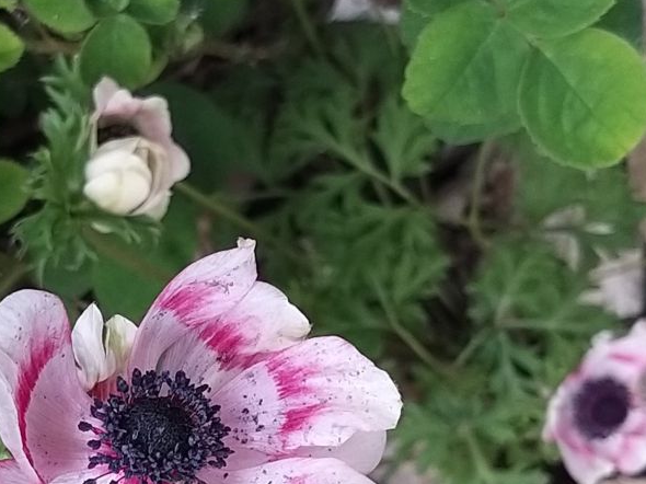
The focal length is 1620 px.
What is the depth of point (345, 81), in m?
0.33
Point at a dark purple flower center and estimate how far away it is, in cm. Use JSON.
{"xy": [156, 435], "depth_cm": 23.5}
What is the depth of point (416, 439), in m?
0.32
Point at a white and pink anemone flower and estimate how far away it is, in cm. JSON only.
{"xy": [176, 479], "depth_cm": 24.0}
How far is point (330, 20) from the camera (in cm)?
33.3
